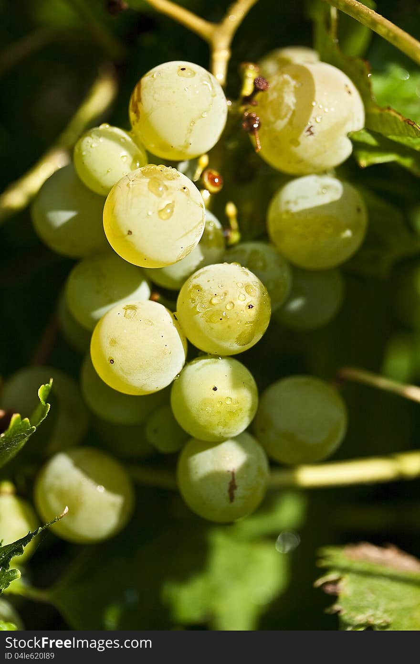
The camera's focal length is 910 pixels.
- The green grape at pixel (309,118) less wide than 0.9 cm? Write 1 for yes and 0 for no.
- 0
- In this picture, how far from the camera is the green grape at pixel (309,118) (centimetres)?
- approx. 15.4 cm
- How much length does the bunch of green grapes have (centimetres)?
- approx. 8.7 cm
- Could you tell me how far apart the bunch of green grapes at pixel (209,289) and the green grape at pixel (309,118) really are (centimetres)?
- approx. 3.5 cm
